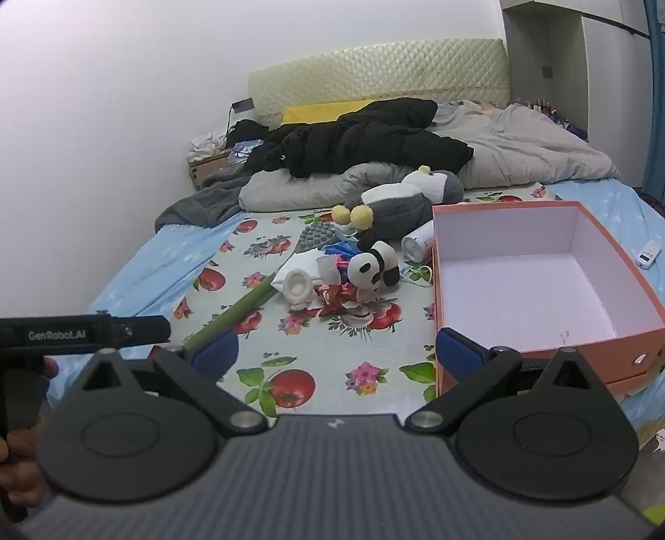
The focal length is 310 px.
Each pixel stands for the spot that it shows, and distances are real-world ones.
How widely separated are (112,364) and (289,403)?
1.184 ft

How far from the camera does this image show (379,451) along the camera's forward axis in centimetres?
5.1

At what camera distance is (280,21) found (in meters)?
1.704

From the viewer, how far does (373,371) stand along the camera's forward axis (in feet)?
1.343

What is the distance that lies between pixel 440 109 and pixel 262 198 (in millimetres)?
849

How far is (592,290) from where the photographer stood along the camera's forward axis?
40.6 centimetres

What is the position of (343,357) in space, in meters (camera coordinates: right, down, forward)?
(0.009, 0.148, 0.444)

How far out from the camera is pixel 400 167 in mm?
820

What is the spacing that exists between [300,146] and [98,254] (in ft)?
3.899

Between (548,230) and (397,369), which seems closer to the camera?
(397,369)

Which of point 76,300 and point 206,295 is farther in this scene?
point 76,300

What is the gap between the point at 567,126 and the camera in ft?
4.766

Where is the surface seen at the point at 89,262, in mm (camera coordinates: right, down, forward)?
(-1236, 22, 1174)

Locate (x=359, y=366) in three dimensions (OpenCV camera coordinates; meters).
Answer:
(0.032, 0.155, 0.422)

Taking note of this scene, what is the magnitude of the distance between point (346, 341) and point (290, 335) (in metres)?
0.098

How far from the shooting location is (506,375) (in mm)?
75

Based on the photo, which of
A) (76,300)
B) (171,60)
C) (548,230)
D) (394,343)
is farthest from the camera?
(171,60)

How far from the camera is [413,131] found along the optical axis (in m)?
0.795

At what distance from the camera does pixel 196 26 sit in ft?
5.383

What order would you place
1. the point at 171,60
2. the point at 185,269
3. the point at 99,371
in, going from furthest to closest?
1. the point at 171,60
2. the point at 185,269
3. the point at 99,371

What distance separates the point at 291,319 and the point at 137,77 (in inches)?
71.53

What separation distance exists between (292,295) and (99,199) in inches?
54.50
